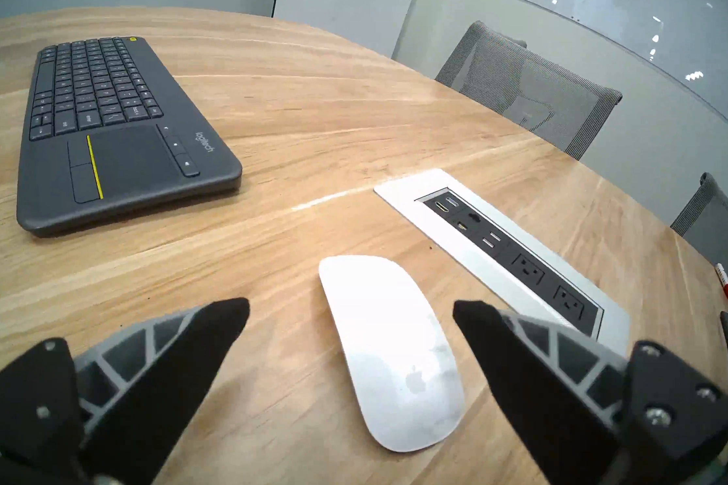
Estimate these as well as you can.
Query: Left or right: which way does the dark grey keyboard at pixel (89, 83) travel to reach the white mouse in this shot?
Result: right
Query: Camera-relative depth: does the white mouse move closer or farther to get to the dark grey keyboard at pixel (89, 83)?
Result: farther
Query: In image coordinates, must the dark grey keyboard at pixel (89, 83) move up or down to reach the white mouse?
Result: down
